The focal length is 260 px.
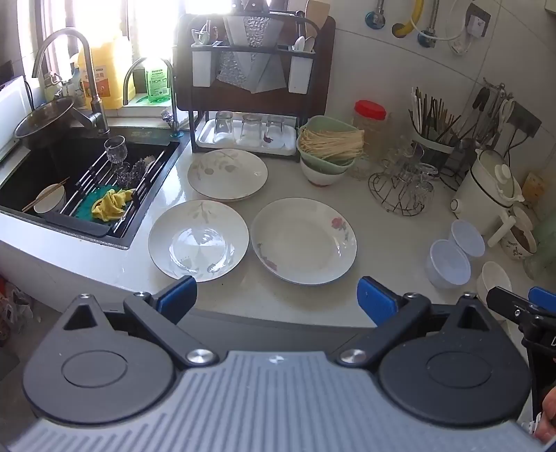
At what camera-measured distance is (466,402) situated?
0.115ft

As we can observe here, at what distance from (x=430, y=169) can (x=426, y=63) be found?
343mm

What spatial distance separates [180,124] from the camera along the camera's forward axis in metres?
0.731

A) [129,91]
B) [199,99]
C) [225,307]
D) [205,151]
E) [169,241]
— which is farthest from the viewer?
[129,91]

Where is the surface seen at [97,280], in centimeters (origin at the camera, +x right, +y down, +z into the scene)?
(-33.8, 11.5, 39.5)

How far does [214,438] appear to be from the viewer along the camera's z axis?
0.114 feet

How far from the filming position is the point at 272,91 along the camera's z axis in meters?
0.600

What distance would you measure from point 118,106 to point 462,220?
44.99 inches

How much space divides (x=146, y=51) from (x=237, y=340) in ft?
3.173

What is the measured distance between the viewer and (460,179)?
30.83 inches

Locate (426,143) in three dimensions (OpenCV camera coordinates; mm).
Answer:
(430, -219, 647)

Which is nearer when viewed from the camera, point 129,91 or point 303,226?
point 303,226

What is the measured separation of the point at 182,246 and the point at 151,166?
1.113ft

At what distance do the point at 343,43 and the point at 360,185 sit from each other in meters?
0.399

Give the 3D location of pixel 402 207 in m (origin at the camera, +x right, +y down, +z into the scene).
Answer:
(0.323, -0.032, 0.627)

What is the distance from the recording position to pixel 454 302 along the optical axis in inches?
17.89

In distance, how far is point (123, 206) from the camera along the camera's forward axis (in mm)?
607

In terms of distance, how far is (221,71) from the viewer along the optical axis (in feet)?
1.735

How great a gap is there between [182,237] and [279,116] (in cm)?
41.3

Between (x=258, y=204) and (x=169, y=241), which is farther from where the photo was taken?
(x=258, y=204)

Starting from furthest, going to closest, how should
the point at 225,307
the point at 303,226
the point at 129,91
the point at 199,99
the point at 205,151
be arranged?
the point at 129,91, the point at 205,151, the point at 199,99, the point at 303,226, the point at 225,307

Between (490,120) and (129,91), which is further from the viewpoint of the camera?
(129,91)

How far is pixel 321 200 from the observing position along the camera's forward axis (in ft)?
1.995
